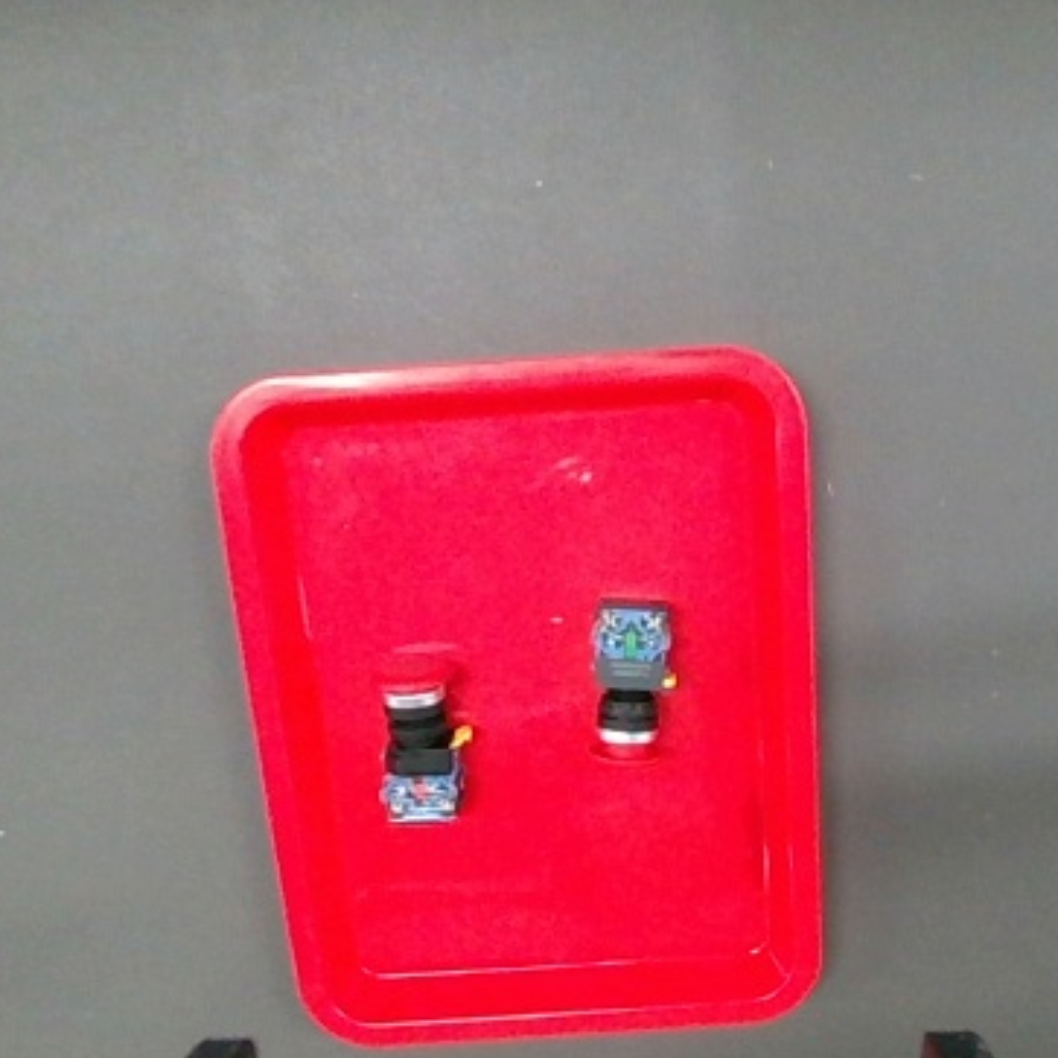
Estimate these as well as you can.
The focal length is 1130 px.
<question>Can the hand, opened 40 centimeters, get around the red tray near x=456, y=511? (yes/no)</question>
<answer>Yes.</answer>
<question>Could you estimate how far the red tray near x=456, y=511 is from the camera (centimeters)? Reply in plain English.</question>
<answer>The distance from the camera to the red tray near x=456, y=511 is 53.5 centimeters.</answer>
